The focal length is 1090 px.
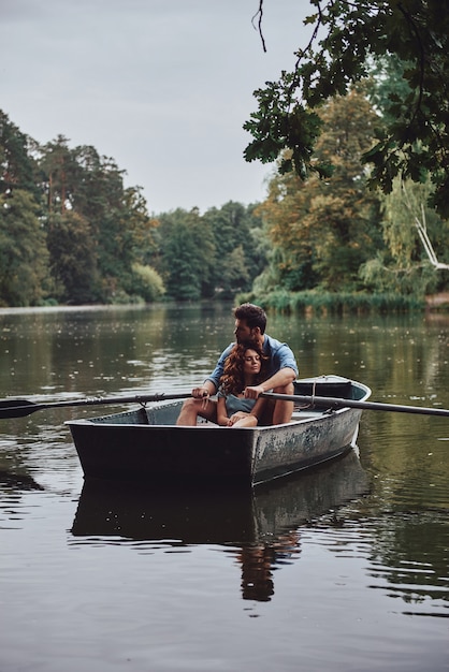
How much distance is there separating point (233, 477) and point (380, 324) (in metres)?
29.9

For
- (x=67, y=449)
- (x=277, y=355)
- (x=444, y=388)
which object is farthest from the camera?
(x=444, y=388)

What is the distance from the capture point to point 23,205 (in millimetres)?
76250

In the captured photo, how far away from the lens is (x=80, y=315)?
63750mm

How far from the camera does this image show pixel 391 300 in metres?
45.5

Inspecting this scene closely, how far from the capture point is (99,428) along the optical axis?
7863mm

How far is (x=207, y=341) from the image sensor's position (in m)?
29.8

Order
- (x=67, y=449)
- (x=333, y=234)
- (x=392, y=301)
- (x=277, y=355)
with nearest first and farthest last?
1. (x=277, y=355)
2. (x=67, y=449)
3. (x=392, y=301)
4. (x=333, y=234)

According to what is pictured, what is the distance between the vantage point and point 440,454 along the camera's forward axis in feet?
31.8

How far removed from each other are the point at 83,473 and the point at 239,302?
5108 cm

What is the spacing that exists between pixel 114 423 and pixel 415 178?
12.7ft

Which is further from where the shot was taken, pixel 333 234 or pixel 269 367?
pixel 333 234

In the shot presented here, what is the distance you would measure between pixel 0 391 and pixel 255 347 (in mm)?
8187

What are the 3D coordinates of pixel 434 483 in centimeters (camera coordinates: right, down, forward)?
(161, 113, 830)

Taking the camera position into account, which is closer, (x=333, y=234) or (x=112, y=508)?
(x=112, y=508)

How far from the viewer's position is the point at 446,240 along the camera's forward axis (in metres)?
41.1

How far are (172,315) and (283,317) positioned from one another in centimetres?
1458

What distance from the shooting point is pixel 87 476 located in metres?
8.39

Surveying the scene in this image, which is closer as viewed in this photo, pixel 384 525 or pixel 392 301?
pixel 384 525

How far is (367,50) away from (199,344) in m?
22.5

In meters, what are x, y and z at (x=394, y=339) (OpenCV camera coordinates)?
(4.37, 0.10, 27.84)

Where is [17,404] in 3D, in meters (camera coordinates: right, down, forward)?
(-1.83, 0.60, 9.60)

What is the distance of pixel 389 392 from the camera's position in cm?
1496
